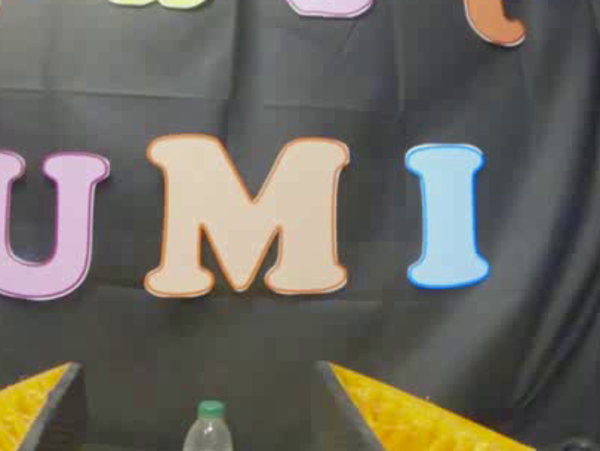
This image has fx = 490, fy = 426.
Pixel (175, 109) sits 31.5in from the camera.
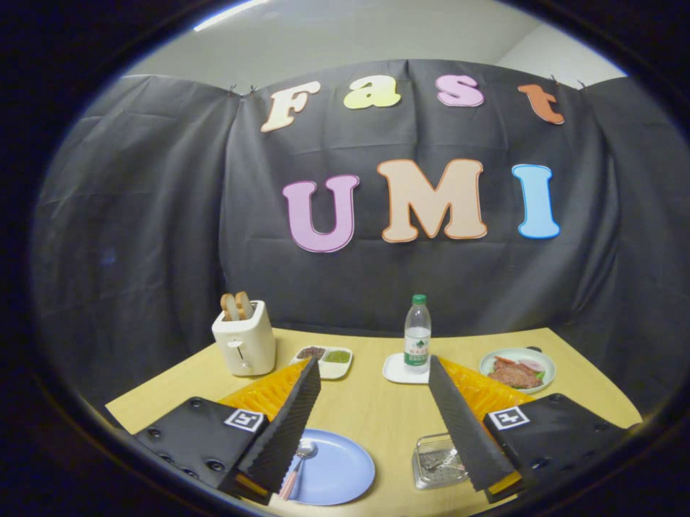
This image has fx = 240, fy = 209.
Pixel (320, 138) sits 30.9in from the camera.
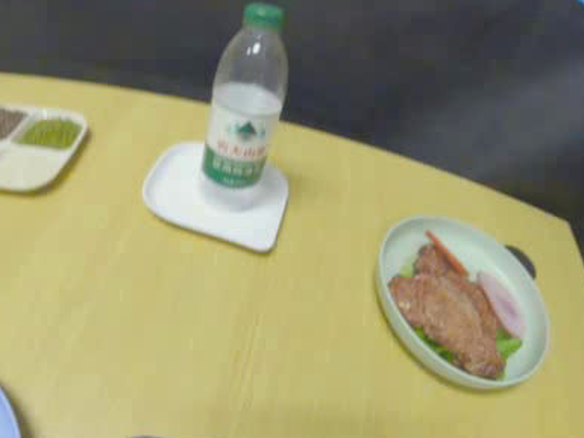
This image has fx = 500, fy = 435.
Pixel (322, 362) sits 15.4in from the camera.
